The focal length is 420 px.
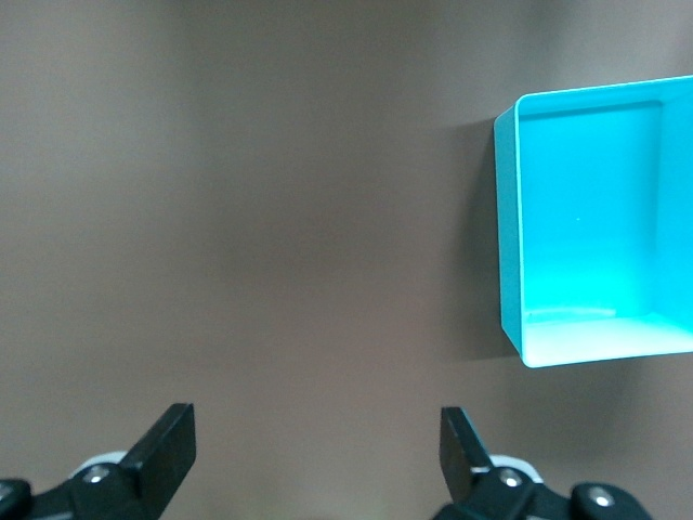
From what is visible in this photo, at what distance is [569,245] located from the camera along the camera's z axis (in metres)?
0.584

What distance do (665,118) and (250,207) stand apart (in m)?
0.561

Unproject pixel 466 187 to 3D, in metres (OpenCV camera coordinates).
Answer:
(0.159, -0.101, 0.569)

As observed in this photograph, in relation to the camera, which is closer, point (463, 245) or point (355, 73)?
point (355, 73)

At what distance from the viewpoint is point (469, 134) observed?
1.818ft

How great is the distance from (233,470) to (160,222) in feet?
1.318

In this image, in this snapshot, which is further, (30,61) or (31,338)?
(31,338)

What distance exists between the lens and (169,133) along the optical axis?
0.552m

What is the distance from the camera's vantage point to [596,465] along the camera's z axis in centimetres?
66.2

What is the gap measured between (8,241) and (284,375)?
1.417ft

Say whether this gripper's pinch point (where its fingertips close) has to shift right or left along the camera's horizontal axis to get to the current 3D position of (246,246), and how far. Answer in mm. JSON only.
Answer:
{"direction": "left", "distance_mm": 132}

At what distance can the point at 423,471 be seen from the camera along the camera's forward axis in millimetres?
662

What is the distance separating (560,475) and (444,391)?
0.804ft

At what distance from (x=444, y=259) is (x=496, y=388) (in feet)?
0.716

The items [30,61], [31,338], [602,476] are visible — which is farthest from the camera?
[602,476]

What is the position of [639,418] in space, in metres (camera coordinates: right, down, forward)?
(0.451, 0.243, 0.644)

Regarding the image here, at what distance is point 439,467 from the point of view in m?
0.661

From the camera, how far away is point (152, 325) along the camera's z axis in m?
0.608

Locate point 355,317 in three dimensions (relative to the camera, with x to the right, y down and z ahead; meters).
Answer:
(0.009, 0.080, 0.606)

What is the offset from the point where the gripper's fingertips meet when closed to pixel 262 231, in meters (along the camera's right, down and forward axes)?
(-0.109, -0.103, 0.415)

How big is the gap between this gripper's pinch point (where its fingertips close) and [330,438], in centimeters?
52.9

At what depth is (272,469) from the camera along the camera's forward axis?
660mm

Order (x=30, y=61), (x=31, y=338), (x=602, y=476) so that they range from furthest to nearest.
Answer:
(x=602, y=476), (x=31, y=338), (x=30, y=61)

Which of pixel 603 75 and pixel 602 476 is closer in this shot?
pixel 603 75

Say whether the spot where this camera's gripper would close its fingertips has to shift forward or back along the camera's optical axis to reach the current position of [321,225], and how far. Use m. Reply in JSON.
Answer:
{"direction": "forward", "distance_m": 0.414}

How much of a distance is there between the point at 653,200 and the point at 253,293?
0.569 m

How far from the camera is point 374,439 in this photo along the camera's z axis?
64.9cm
